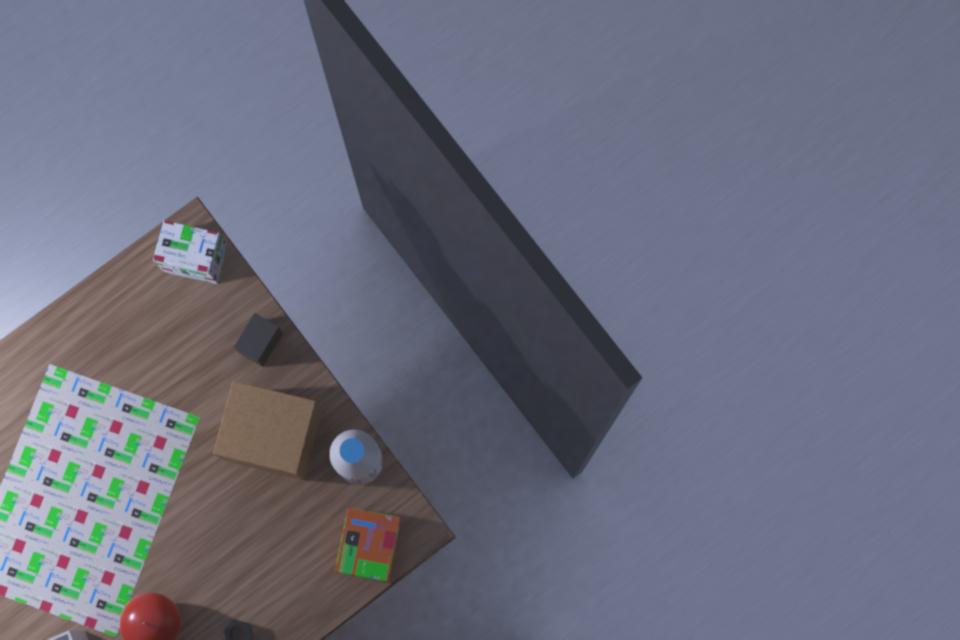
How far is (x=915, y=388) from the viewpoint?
289.9cm

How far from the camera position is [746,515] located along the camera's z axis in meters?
2.86

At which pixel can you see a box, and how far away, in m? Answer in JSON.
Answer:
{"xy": [368, 544], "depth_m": 2.172}

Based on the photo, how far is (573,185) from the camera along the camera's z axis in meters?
2.96

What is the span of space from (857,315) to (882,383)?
0.12 m

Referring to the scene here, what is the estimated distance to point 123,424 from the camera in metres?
2.23

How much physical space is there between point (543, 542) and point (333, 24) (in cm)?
121.2

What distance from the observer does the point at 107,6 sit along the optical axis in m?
3.02

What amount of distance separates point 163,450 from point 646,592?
37.92 inches

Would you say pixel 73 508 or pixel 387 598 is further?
pixel 387 598

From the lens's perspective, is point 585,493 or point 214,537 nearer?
point 214,537

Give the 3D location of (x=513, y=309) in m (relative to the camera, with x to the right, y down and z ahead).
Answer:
(0.042, -0.013, 2.144)

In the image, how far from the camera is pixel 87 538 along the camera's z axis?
2.20 m

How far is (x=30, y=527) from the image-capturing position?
2205 mm

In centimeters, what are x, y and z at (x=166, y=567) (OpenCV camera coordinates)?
(-40.0, 31.6, 219.6)

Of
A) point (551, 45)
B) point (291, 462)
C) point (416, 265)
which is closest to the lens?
point (291, 462)

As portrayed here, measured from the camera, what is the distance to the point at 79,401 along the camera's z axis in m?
2.23

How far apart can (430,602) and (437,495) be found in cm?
17.6
